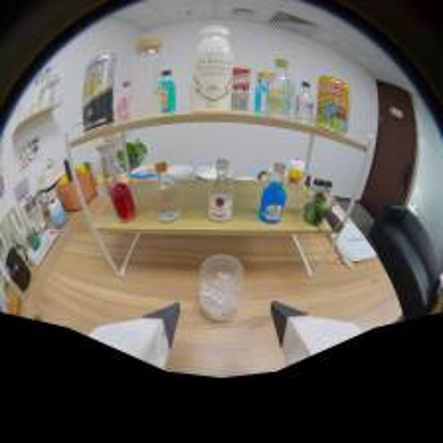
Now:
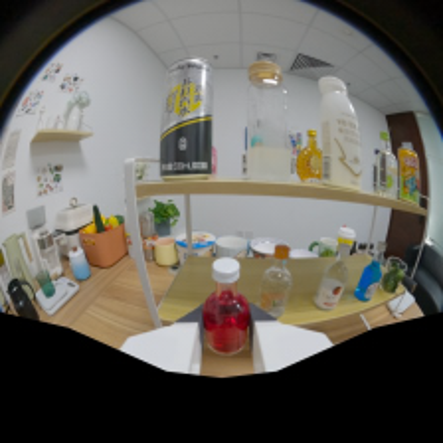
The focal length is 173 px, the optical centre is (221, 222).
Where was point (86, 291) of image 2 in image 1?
[63, 233]
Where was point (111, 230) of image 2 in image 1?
[80, 176]
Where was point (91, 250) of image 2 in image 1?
[66, 197]
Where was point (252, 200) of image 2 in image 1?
[221, 134]
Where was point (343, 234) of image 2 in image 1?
[293, 166]
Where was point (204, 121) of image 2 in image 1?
[105, 93]
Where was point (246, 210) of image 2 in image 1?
[215, 144]
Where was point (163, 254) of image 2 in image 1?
hidden
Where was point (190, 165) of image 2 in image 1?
[98, 121]
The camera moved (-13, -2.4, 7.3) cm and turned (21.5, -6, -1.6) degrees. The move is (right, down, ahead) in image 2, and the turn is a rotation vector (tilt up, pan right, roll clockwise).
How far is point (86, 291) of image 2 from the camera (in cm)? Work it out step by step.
Match in image 1: (63, 233)
Lens distortion: too large to triangulate
Depth ≈ 40.0 cm
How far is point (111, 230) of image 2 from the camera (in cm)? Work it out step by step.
Match in image 1: (80, 176)
Lens distortion: too large to triangulate
Depth ≈ 56.0 cm
